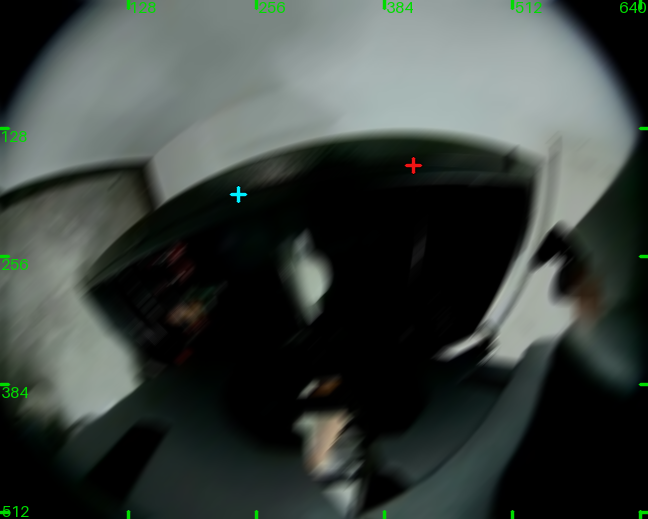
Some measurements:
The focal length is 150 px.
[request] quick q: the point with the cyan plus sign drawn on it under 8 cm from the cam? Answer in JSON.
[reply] {"result": false}
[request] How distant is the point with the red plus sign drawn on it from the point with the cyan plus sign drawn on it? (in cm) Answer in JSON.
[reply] {"result_cm": 13.3}
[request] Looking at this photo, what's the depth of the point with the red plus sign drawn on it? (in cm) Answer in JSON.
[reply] {"result_cm": 9.4}
